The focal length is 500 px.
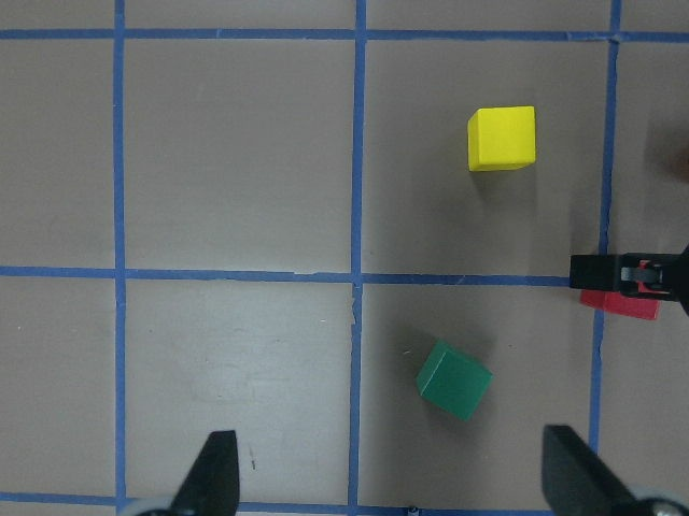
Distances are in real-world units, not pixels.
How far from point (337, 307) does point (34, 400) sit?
1.082 ft

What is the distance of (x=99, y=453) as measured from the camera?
0.52 metres

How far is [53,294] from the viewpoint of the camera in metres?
0.51

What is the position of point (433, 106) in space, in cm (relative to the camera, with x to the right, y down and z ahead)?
(8.2, -14.7, 48.7)

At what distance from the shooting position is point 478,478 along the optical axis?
0.50m

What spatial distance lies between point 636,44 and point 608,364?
313mm

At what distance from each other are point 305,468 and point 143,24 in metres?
0.47

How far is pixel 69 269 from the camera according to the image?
1.662 ft

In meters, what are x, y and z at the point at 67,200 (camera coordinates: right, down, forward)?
(-0.286, -0.058, 0.504)

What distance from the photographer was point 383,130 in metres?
0.49

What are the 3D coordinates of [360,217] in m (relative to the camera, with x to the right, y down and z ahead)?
(0.011, -0.039, 0.495)

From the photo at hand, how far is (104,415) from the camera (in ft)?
1.69

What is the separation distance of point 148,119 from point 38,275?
0.642 ft

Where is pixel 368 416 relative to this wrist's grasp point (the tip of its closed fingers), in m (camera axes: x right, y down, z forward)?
(0.008, 0.103, 0.343)

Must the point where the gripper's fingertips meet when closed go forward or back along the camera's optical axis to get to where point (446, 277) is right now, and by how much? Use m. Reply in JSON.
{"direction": "forward", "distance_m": 0.334}

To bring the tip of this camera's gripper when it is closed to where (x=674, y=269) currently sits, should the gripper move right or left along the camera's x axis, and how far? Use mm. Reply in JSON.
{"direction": "right", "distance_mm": 209}

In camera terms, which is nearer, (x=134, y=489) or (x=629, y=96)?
(x=629, y=96)

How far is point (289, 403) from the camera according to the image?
506mm

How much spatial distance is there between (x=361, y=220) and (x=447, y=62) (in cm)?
17.5

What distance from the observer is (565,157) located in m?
0.48

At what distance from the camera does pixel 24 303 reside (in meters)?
0.51

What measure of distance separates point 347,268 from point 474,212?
13.7cm

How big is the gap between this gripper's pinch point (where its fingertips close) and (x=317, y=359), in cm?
34.8
